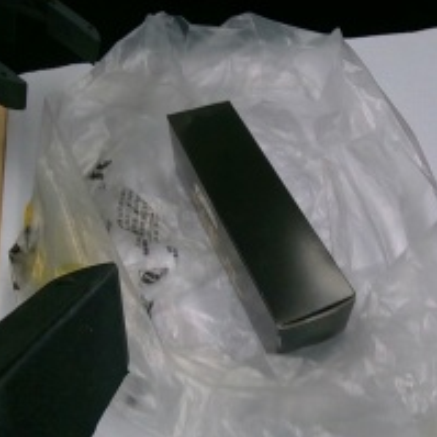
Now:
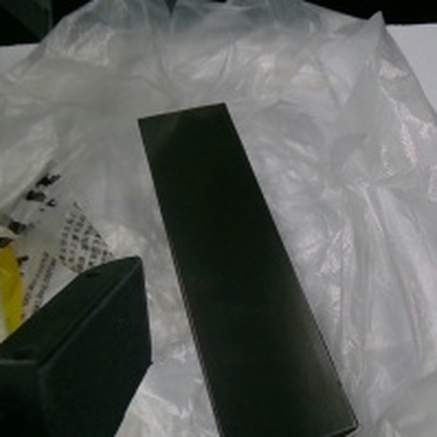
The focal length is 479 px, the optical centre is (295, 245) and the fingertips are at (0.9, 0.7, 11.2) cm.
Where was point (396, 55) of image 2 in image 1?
[353, 57]
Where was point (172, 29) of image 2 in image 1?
[185, 48]
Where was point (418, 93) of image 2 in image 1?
[371, 81]
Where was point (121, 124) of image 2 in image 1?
[151, 121]
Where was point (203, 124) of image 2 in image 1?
[215, 116]
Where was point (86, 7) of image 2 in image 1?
[130, 34]
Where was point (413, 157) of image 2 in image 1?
[373, 122]
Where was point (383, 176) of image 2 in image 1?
[353, 138]
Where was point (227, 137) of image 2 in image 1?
[235, 123]
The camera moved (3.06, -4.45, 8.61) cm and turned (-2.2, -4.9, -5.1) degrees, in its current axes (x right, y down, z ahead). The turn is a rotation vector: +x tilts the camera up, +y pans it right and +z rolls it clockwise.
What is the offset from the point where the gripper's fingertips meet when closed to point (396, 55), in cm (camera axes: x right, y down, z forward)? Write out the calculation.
In image 1: (353, 57)
Lens distortion: small, but there's too little parallax to triangulate reliably
Depth by eye ≈ 22.3 cm
Right of the camera = (x − centre x) × depth / focal length = (396 − 295) × 22.3 / 479 = 4.7 cm
Down from the camera = (y − centre y) × depth / focal length = (55 − 245) × 22.3 / 479 = -8.8 cm
Offset = (right, down, depth) − fingertips = (4.7, -8.8, 22.3) − (0.9, 0.7, 11.2) = (3.8, -9.5, 11.1) cm
If I closed now, would that point be between the fingertips? no
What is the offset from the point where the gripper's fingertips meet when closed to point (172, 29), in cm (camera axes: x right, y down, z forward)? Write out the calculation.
In image 1: (185, 48)
Lens distortion: small
Without the rotation = (185, 48) rotated by (2.2, 4.9, 5.1) degrees = (245, 22)
Shift in x = 245 − 172 = 73 px
Pixels from centre = 245 − 295 = -50 px
Depth = (focal length × move right − pixels from centre × move ahead) / shift = (479 × 3.06 − (-50) × 8.61) / 73 = (1465.74 − (-430.5)) / 73 = 1896.24 / 73 = 26.0 cm
Right of the camera = (x − centre x) × depth / focal length = (172 − 295) × 26.0 / 479 = -6.7 cm
Down from the camera = (y − centre y) × depth / focal length = (29 − 245) × 26.0 / 479 = -11.7 cm
Offset = (right, down, depth) − fingertips = (-6.7, -11.7, 26.0) − (0.9, 0.7, 11.2) = (-7.6, -12.4, 14.8) cm
If I closed now, would that point be between the fingertips? no
